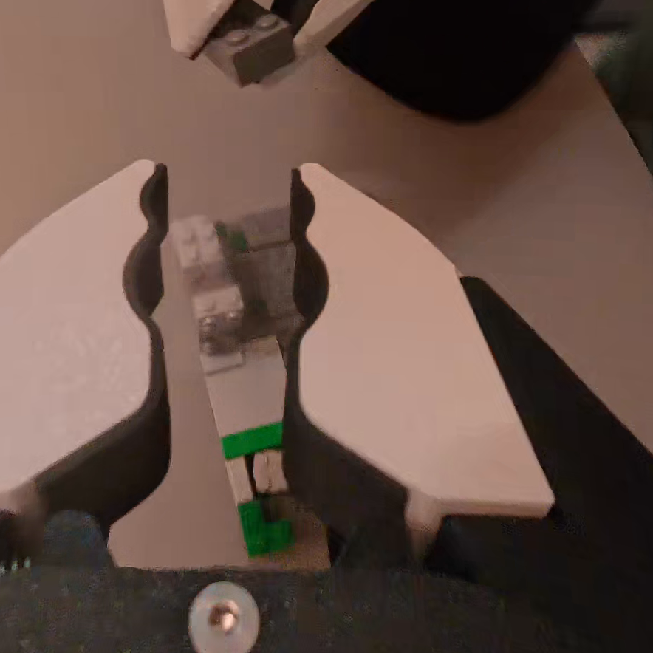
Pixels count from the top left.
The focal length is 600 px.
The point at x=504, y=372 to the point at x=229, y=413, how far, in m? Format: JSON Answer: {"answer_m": 0.170}
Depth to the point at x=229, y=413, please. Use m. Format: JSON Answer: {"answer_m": 0.241}
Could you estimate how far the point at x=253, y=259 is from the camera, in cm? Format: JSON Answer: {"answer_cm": 26.1}
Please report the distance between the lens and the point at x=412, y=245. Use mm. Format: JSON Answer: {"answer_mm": 104}
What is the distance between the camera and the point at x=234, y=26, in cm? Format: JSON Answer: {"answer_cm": 12.9}
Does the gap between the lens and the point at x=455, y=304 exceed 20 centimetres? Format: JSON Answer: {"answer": false}
